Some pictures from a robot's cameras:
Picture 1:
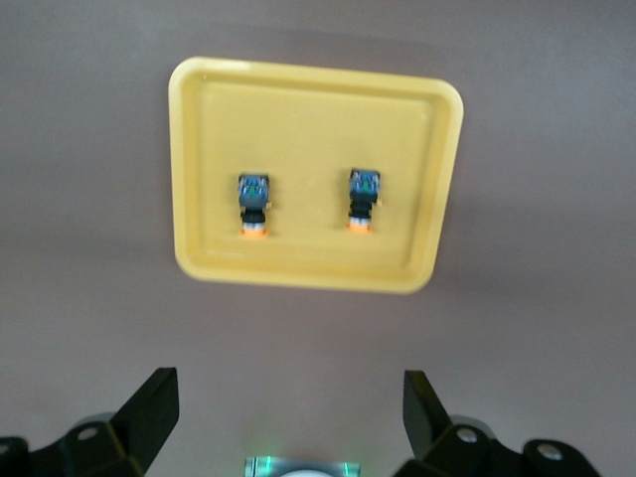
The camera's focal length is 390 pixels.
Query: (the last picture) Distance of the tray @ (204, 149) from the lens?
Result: 18.6 inches.
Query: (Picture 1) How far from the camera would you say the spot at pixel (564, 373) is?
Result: 23.5 inches.
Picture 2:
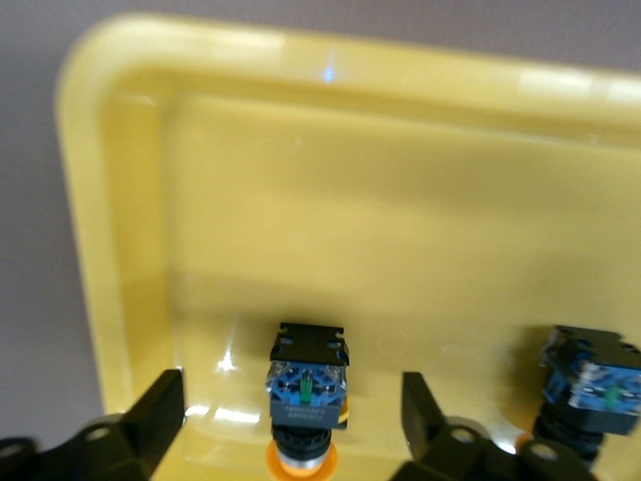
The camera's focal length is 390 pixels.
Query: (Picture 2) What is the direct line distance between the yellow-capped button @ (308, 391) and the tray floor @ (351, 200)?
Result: 3.5 inches.
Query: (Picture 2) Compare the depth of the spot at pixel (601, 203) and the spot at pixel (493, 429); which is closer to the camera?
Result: The spot at pixel (601, 203).
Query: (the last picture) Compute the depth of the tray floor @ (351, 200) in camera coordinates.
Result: 6.8 inches.
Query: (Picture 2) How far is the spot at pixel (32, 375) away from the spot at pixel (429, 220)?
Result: 9.4 inches.
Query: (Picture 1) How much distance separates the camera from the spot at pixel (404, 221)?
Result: 20.1 inches.
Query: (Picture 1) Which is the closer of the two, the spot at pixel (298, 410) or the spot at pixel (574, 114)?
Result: The spot at pixel (574, 114).
